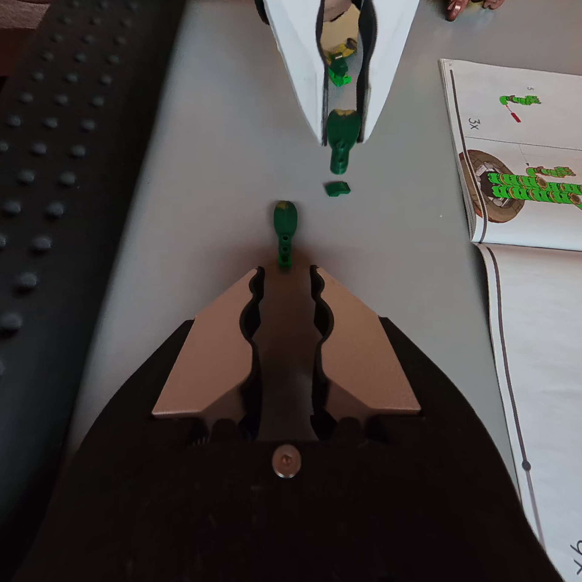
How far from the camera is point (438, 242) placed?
17.3cm

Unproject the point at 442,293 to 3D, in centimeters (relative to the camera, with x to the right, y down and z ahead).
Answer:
(10.0, 0.2, 16.1)

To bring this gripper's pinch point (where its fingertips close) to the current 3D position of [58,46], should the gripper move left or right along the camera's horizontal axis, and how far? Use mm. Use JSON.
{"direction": "left", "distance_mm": 169}

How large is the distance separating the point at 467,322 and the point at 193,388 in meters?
0.165

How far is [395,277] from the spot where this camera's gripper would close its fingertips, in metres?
0.072

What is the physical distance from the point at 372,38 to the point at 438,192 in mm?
118

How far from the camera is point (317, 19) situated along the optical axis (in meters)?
0.101

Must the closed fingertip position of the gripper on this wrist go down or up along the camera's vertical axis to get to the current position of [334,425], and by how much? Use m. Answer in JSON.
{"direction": "down", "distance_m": 0.086}

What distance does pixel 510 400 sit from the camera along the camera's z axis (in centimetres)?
14.3

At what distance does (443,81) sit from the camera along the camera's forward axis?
224 millimetres

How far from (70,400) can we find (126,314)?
49 millimetres

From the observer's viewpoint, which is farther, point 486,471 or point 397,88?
point 397,88

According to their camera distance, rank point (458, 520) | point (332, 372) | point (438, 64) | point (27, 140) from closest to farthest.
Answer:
point (458, 520) → point (332, 372) → point (27, 140) → point (438, 64)

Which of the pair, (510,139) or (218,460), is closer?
(218,460)

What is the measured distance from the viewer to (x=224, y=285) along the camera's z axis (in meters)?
0.154

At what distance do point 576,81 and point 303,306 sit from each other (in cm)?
35.1

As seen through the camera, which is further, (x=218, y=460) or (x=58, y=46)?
(x=58, y=46)

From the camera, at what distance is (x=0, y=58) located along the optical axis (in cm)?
31.8

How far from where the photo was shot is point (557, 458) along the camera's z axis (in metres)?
0.135

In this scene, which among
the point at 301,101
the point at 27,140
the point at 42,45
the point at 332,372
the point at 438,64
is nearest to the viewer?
the point at 332,372

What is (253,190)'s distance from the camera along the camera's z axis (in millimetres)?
177

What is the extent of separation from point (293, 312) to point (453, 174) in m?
0.171

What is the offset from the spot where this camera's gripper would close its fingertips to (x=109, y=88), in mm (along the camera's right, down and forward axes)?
(-125, -128, 17)

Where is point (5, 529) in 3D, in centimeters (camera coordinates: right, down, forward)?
(-11.6, 9.7, 10.0)

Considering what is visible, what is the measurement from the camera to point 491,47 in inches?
9.67

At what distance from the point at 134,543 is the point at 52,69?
27.7 centimetres

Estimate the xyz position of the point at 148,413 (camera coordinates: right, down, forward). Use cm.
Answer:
(-3.7, 3.2, 6.3)
